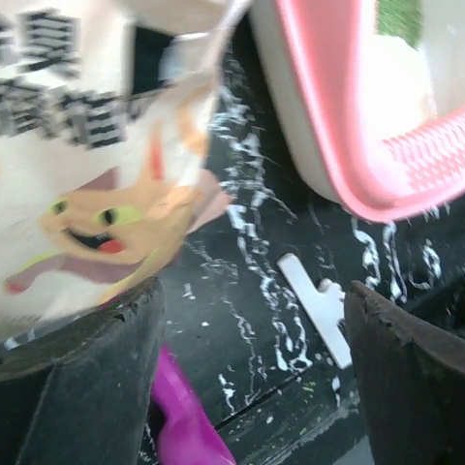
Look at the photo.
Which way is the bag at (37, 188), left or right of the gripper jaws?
Confirmed: left.
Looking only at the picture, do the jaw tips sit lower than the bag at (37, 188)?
Yes.
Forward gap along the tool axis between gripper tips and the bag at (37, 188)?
62 millimetres.
